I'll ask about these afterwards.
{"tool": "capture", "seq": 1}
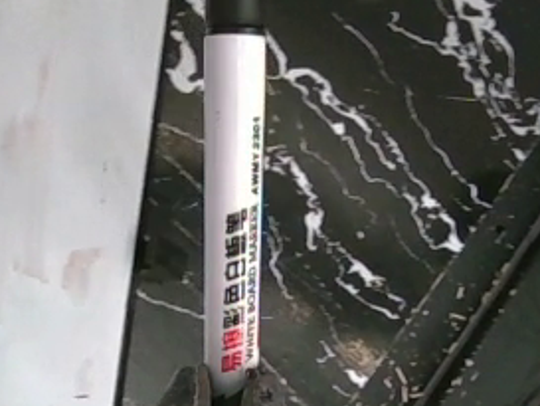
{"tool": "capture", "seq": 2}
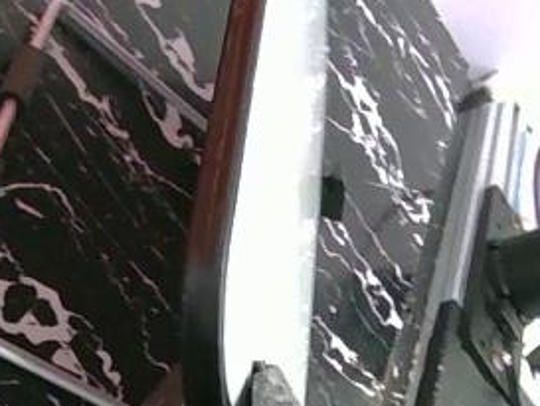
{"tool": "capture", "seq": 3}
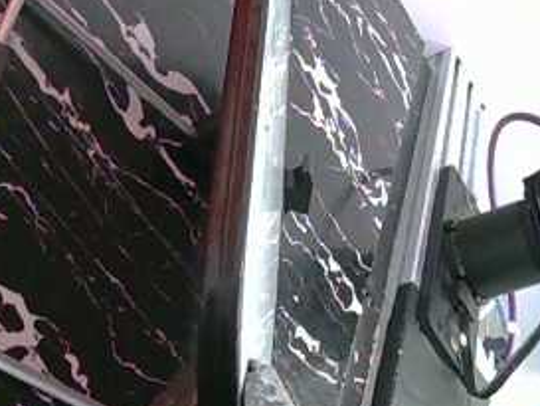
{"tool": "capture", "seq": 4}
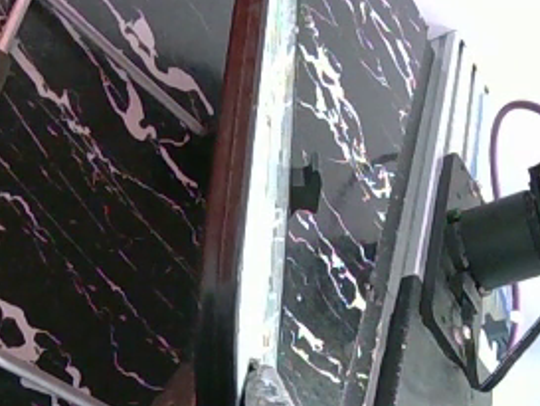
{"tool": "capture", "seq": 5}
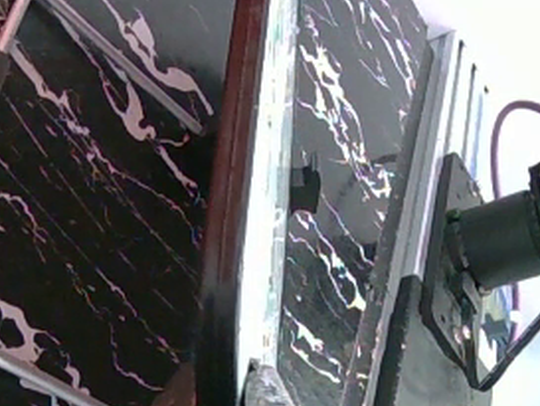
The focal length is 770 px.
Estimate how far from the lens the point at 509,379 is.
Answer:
About 610 mm.
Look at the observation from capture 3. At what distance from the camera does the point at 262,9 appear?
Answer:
About 129 mm.
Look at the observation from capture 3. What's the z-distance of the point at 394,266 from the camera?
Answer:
About 516 mm.
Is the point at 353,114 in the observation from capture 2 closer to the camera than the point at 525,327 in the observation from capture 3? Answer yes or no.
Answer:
Yes.
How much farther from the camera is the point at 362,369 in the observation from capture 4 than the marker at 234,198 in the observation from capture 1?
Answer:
289 mm.
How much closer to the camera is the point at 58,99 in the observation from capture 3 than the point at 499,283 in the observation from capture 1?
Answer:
171 mm.
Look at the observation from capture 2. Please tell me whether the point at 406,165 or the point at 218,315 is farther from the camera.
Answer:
The point at 406,165.
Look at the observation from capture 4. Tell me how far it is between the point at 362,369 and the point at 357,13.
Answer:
About 291 mm.
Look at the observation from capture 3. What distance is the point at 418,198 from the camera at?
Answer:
About 584 mm.
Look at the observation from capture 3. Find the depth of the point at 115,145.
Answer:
About 322 mm.
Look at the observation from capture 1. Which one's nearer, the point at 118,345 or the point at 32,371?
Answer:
The point at 32,371.
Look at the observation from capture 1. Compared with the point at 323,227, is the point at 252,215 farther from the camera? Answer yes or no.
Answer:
No.
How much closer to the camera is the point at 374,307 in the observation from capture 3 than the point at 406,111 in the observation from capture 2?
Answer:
116 mm.
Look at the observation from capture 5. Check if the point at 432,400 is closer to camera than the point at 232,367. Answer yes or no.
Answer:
No.
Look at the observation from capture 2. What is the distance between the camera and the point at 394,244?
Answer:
About 486 mm.
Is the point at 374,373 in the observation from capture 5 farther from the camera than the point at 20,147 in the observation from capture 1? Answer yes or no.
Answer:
Yes.
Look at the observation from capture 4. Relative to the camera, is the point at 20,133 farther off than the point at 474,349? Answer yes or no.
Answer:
No.
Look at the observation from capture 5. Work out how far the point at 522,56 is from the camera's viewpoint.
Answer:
About 828 mm.
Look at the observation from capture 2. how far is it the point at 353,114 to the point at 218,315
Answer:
About 407 mm.
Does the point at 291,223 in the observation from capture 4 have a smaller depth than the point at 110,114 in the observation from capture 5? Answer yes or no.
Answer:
No.
